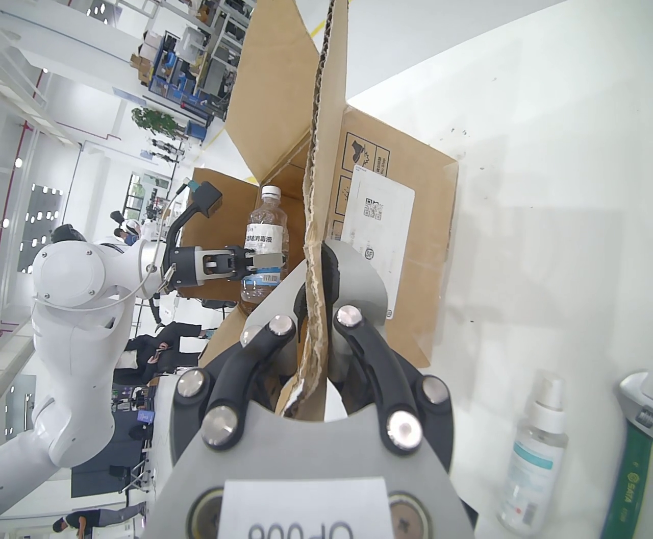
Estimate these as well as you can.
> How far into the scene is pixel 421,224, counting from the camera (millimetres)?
The scene depth at pixel 421,224 is 241 millimetres.
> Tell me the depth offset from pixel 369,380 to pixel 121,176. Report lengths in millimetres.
Taking pixel 369,380 as the reference, pixel 121,176 is farther away by 5451 millimetres.
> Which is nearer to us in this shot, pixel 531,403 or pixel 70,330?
When pixel 531,403 and pixel 70,330 are compared by distance to the camera, the closer is pixel 531,403.
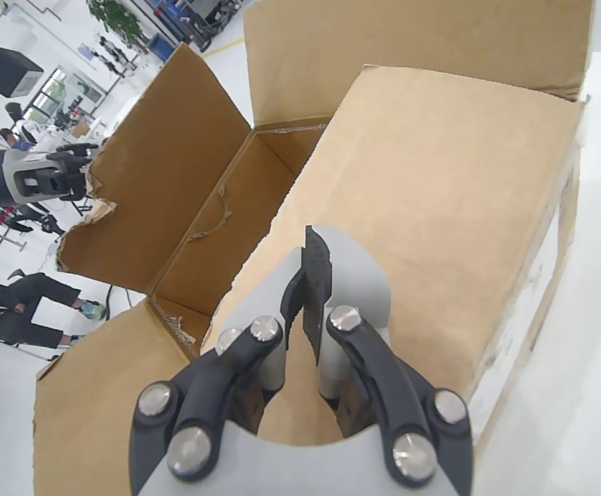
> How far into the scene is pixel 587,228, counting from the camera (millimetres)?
The scene depth at pixel 587,228 is 237 millimetres.
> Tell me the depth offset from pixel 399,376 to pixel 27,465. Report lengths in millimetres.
Taking pixel 399,376 as the reference, pixel 27,465 is farther away by 1796 millimetres.
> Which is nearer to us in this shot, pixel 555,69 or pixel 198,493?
When pixel 555,69 and pixel 198,493 are compared by distance to the camera, the closer is pixel 198,493.
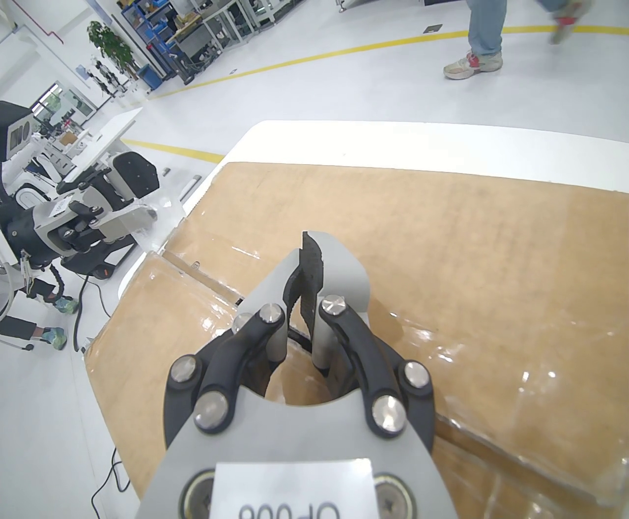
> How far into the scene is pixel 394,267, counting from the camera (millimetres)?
The scene depth at pixel 394,267 is 117 millimetres.
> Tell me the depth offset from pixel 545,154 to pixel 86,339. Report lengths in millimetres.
Taking pixel 545,154 as the reference, pixel 86,339 is farther away by 1292 millimetres.
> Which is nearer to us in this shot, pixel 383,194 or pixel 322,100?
When pixel 383,194 and pixel 322,100 are compared by distance to the camera, the closer is pixel 383,194.
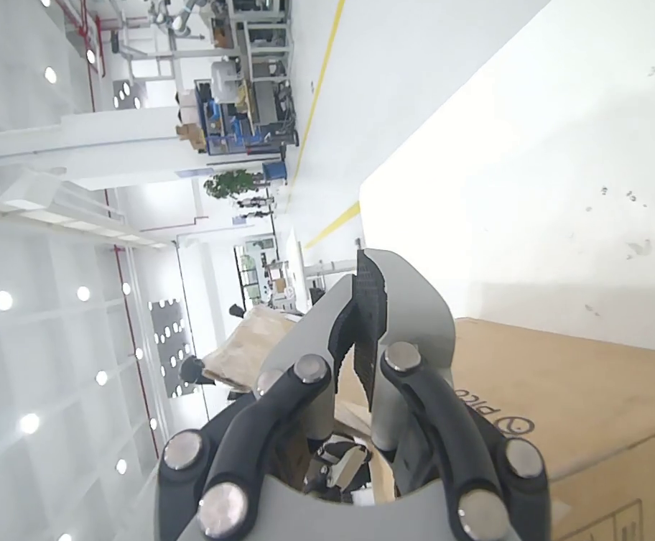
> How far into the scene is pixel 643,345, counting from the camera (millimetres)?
The scene depth at pixel 643,345 is 199 millimetres.
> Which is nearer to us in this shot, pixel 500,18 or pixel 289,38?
When pixel 500,18 and pixel 289,38 are compared by distance to the camera, the closer is pixel 500,18.
